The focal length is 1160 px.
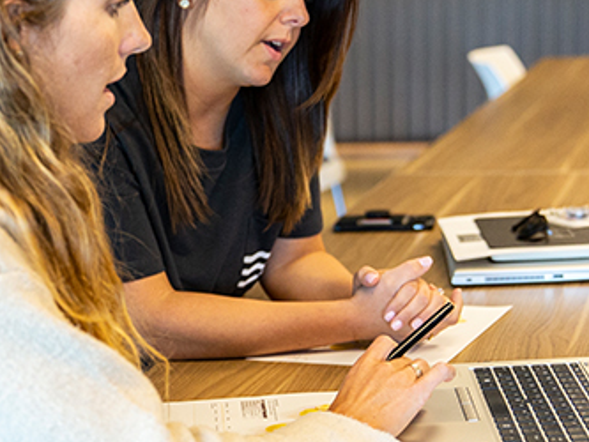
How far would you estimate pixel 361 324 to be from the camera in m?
1.55

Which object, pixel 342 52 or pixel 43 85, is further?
pixel 342 52

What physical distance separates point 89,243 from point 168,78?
70 cm

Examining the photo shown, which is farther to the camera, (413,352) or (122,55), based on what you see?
(413,352)

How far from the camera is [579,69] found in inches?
196

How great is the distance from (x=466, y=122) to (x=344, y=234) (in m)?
1.42

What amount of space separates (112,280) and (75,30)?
23 cm

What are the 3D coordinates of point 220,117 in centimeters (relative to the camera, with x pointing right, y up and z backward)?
(-11, 16, -178)

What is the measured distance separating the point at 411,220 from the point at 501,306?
52cm

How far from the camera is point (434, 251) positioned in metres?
2.02

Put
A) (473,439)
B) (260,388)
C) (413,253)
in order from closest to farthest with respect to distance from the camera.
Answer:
(473,439), (260,388), (413,253)

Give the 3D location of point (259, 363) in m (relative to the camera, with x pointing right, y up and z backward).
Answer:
(-0.05, -0.18, -1.50)

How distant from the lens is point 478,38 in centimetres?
757

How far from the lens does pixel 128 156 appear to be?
157 cm

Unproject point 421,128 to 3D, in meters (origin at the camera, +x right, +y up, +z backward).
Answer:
(0.84, 0.62, -7.76)

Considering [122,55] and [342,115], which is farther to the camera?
[342,115]

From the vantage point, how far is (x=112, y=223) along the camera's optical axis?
1523 millimetres

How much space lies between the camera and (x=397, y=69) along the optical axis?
25.2ft

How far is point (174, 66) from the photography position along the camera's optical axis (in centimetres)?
166

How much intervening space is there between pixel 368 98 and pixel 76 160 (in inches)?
265

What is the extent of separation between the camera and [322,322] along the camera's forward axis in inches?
60.6

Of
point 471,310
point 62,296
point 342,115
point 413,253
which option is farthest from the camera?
point 342,115

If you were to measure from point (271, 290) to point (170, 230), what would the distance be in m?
0.31
